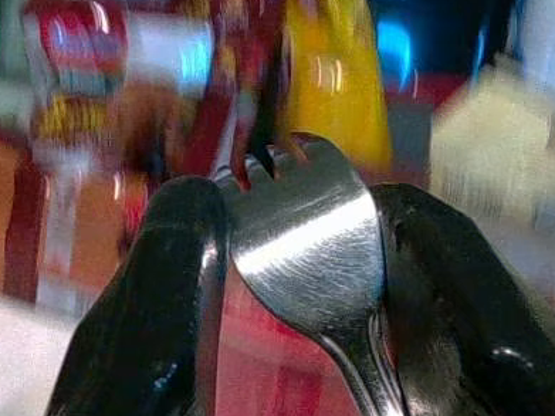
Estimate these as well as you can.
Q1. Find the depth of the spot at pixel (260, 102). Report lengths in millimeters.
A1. ~378 millimeters

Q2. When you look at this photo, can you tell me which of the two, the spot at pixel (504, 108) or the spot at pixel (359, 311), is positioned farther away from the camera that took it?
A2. The spot at pixel (504, 108)

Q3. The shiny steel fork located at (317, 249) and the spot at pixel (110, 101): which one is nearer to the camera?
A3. The shiny steel fork located at (317, 249)

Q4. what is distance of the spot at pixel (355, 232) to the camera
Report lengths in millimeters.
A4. ~96 millimeters

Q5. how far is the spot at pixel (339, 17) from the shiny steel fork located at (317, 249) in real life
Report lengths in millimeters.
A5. ~290 millimeters

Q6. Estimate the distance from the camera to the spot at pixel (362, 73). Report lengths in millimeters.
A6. ~360 millimeters

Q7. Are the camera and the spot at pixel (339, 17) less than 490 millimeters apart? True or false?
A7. True

